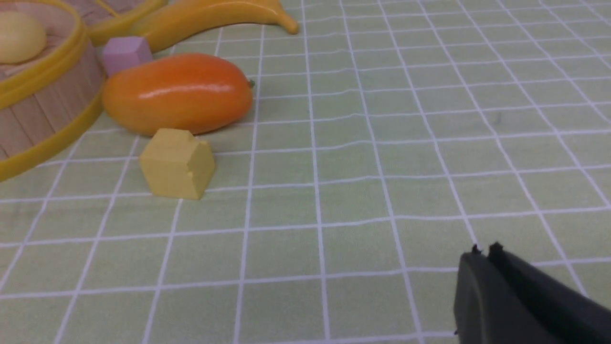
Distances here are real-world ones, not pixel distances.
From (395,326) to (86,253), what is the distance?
0.635 ft

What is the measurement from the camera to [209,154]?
31.1cm

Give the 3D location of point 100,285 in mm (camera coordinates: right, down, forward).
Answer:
(-126, 62, 256)

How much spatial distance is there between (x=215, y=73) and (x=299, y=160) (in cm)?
9.2

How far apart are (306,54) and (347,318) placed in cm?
29.8

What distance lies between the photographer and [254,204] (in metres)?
0.30

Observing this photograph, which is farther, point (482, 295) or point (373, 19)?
point (373, 19)

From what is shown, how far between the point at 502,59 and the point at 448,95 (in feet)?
0.28

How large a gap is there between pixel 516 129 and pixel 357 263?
183mm

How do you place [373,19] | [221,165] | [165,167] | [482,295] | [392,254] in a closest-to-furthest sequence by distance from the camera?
[482,295] → [392,254] → [165,167] → [221,165] → [373,19]

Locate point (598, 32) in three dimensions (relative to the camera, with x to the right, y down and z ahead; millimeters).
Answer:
(296, -154, 452)

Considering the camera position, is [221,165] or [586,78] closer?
[221,165]

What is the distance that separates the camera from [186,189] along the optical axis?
0.975ft

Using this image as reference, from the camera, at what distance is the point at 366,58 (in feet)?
1.43

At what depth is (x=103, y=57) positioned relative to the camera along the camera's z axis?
15.53 inches

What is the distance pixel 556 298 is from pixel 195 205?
250 mm

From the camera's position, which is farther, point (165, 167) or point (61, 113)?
point (61, 113)

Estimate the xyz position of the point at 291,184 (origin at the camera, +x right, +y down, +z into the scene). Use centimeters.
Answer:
(-1.6, 0.3, 31.0)

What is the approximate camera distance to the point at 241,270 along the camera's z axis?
0.849 feet

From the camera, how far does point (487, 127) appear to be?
34.8 centimetres

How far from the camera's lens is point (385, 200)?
29.4 centimetres

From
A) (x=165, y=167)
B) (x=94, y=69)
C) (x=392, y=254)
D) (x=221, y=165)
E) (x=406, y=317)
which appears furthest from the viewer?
(x=94, y=69)

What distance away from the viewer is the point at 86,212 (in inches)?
11.77
